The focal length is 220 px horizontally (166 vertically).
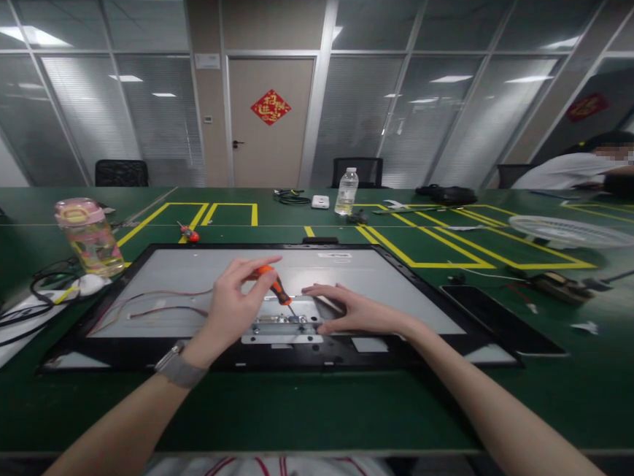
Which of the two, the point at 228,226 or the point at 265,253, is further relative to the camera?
the point at 228,226

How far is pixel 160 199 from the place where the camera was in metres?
0.89

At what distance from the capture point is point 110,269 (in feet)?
1.28

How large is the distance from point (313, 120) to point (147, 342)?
10.506 ft

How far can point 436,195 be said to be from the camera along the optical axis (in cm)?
120.7

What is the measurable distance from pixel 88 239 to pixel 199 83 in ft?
9.72

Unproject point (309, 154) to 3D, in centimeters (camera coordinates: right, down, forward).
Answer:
(-11.3, -151.6, 300.4)

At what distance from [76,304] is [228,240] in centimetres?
37.0

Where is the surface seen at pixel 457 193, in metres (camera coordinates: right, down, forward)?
(0.600, -0.274, 1.204)

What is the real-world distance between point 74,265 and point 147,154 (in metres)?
7.46

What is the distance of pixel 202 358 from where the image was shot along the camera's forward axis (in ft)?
0.73

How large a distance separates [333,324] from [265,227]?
0.47 m

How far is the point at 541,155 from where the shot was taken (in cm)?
493.5

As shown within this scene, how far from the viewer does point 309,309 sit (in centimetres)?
38.8

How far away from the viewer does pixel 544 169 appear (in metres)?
2.04

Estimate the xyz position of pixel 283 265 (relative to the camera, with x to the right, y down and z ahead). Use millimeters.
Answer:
(-83, 84, 533)

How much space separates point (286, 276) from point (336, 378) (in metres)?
0.23

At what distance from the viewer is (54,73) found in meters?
1.50

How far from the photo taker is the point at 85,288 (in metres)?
0.33
